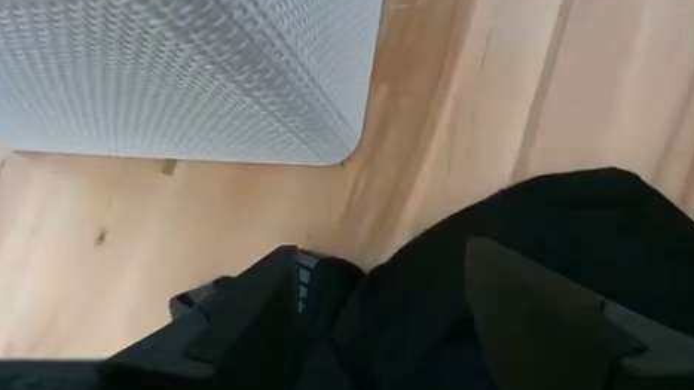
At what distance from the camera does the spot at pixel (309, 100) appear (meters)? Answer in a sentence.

From the viewpoint of this photo, the spot at pixel (309, 100) is 0.239 meters away.

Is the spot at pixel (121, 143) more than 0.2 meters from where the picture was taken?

Yes.

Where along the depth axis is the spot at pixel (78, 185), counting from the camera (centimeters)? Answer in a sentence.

The spot at pixel (78, 185) sits 37.4 centimeters from the camera.

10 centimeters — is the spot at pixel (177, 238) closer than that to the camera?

No.

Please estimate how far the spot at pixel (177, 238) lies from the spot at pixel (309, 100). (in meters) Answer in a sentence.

The spot at pixel (177, 238) and the spot at pixel (309, 100) are 0.159 meters apart.

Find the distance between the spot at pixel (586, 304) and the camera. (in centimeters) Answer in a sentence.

Relative to the camera, the spot at pixel (586, 304) sits at a depth of 7.6 centimeters.

